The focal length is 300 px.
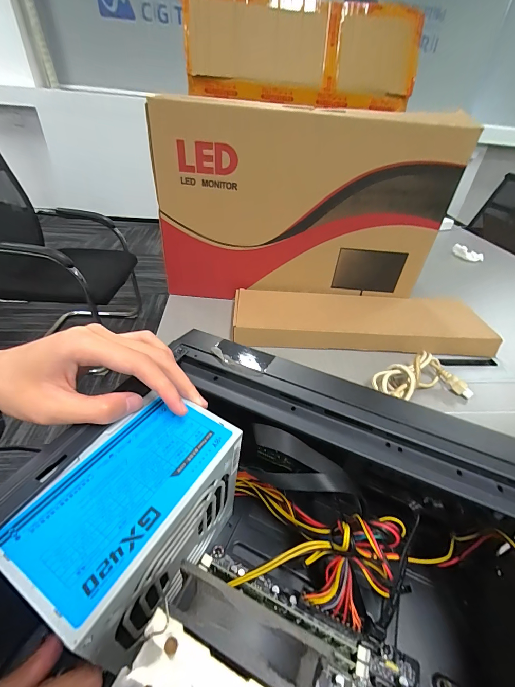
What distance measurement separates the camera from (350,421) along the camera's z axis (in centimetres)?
24.6

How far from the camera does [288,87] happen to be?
0.82m

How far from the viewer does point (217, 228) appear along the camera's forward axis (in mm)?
705

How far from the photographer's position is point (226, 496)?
283 mm

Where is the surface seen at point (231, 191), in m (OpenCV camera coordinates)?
(-0.050, -0.288, 0.578)

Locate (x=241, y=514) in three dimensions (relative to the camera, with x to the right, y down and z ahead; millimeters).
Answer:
(-17, 185, 329)

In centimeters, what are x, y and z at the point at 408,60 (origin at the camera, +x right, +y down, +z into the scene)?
(40.5, -75.8, 81.9)

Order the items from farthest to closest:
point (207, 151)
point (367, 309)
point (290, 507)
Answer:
point (367, 309) > point (207, 151) > point (290, 507)

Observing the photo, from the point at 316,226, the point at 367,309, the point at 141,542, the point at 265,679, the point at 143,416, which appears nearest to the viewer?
the point at 265,679

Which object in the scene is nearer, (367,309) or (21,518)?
(21,518)

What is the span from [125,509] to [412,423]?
21.3 centimetres

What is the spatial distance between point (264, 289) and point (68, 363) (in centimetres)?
53.3

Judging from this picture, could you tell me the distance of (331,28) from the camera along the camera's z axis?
77.5 centimetres

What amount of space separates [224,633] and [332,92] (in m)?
1.09

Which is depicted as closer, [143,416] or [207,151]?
[143,416]

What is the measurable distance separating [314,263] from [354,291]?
0.385 ft

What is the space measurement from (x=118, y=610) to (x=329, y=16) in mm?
1157

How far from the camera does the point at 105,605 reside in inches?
5.83

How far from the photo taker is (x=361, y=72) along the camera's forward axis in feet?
2.70

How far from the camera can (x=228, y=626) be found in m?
0.16

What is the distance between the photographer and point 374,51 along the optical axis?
802mm

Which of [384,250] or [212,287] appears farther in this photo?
[212,287]

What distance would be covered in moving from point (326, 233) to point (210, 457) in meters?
0.53
